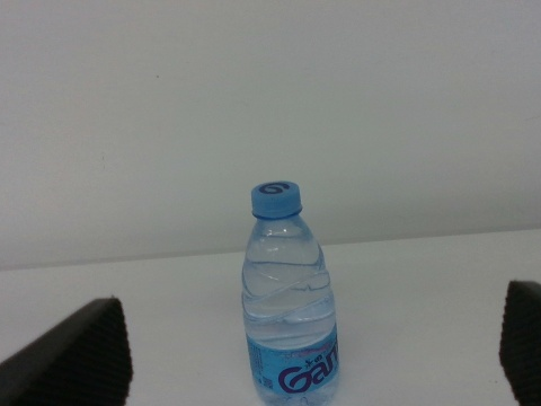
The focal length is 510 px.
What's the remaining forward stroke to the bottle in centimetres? Roughly 17.9 cm.
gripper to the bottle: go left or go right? Left.
